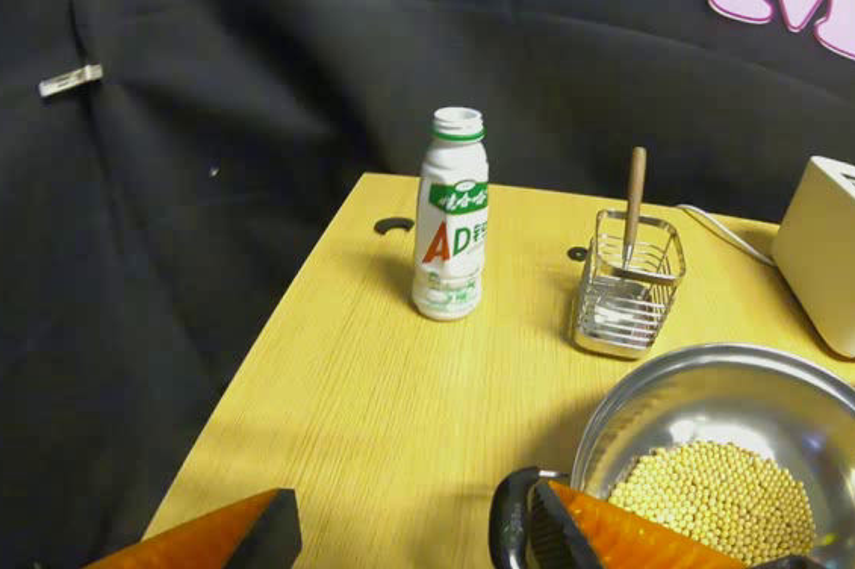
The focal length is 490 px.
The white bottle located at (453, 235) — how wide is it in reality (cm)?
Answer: Approximately 5.5 cm
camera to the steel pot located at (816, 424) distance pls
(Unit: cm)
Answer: Approximately 27.8 cm
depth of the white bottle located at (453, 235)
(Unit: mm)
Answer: Approximately 372 mm
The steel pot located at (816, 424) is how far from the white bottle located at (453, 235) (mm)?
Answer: Approximately 349 mm
